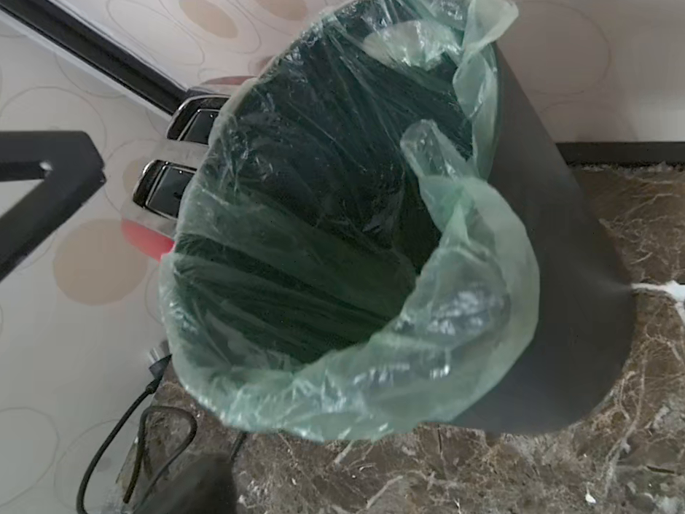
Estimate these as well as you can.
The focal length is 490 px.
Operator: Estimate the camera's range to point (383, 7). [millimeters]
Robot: Approximately 257 millimeters.
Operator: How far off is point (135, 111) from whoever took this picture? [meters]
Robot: Approximately 0.739 meters.
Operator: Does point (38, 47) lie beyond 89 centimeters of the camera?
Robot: No.
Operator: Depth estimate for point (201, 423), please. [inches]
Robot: Approximately 25.3 inches.
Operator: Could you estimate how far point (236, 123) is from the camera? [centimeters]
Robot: Approximately 30.8 centimeters.
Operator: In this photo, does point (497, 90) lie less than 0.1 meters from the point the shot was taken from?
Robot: No.
